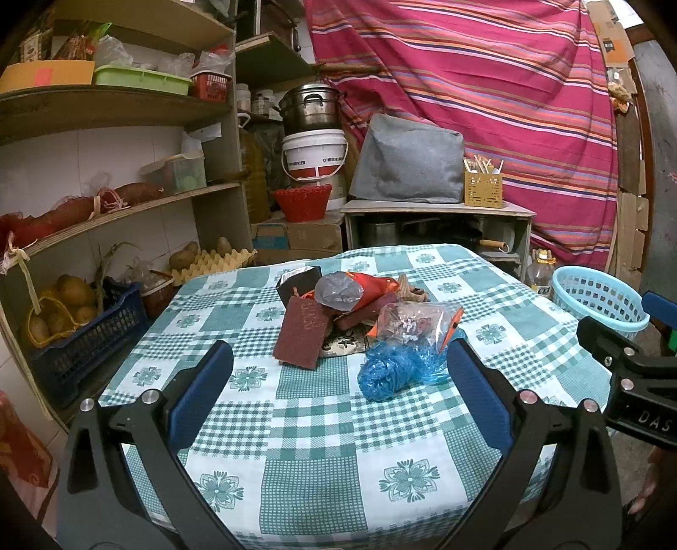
depth check: the spot at (176, 267) vs the spot at (393, 172), which is farther
Use a full sentence.
Answer:
Of the spot at (176, 267) and the spot at (393, 172), the camera is farther from the spot at (393, 172).
How far back from the lens is the spot at (444, 219)? A rough figure will do. Use a full sentence.
Answer:
From the lens, the spot at (444, 219) is about 1118 millimeters away.
How far off is the spot at (243, 302) from whoever took this picture? A rough figure will do. Tell me briefly.
Answer:
The spot at (243, 302) sits 472 millimeters from the camera.
